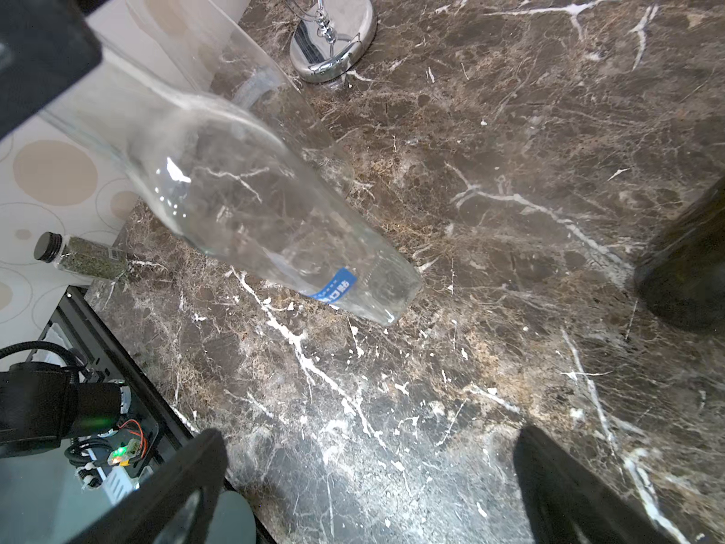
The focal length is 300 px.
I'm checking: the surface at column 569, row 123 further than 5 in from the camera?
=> yes
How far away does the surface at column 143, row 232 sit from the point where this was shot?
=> approx. 0.555 m
